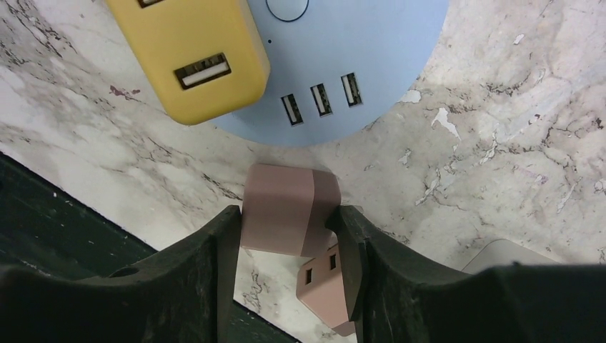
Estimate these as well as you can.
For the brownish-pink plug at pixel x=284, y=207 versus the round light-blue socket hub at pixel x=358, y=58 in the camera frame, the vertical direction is down.
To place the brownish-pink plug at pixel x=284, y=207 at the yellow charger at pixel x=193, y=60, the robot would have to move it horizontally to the left in the image.
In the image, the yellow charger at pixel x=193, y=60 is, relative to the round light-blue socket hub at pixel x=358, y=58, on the left.
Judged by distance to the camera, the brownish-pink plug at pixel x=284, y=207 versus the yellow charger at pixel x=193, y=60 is farther.
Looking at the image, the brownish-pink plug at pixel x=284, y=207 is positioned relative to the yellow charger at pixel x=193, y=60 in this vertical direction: down.
